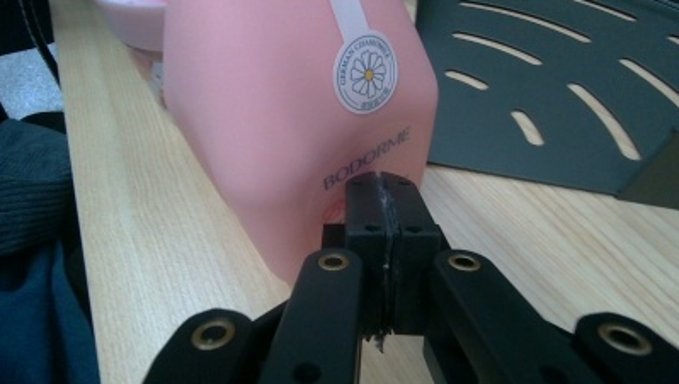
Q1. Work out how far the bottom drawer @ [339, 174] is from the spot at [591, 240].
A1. not in this picture

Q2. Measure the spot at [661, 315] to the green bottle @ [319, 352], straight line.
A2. not in the image

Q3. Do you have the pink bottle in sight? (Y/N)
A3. Y

